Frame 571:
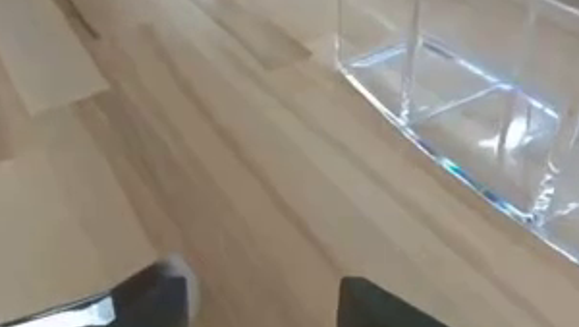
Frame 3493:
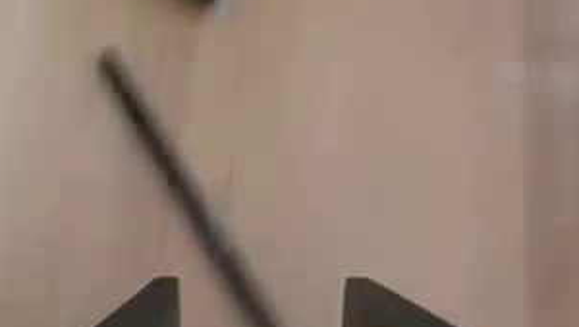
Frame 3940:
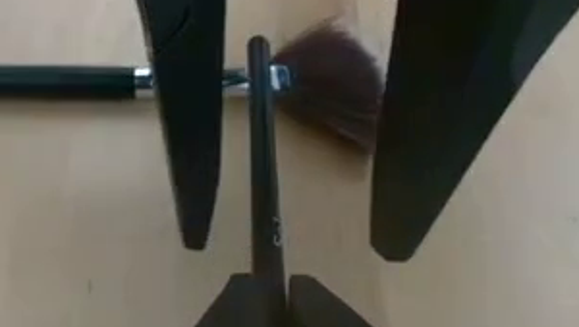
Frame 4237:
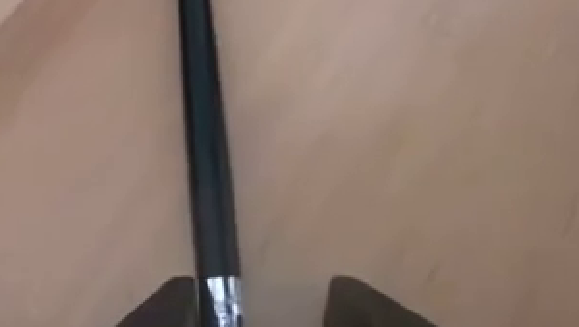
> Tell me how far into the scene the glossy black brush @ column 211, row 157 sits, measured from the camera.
11.8 cm
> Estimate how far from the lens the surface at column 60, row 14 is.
13.2 cm
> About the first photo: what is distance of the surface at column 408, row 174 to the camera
24.9 cm
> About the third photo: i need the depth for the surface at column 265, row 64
15.4 cm
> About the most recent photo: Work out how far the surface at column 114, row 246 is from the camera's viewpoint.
11.1 cm
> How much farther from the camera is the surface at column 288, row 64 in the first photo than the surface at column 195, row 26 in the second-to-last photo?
20.7 cm
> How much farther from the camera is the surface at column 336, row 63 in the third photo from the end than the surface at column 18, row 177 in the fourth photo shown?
7.8 cm
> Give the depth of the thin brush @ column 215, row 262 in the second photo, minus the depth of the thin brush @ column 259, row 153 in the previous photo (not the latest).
2.8 cm
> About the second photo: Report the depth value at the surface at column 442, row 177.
19.7 cm
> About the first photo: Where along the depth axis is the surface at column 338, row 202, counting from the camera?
23.8 cm
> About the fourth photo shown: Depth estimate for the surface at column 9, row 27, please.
12.9 cm
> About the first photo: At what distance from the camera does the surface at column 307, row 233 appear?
22.6 cm
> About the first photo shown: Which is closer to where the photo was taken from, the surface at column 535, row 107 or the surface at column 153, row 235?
the surface at column 153, row 235
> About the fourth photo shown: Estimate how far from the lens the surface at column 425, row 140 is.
13.0 cm
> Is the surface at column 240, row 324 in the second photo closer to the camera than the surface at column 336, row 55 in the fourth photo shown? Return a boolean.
false
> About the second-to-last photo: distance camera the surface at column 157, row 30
10.3 cm
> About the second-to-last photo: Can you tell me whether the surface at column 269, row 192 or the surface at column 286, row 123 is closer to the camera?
the surface at column 269, row 192
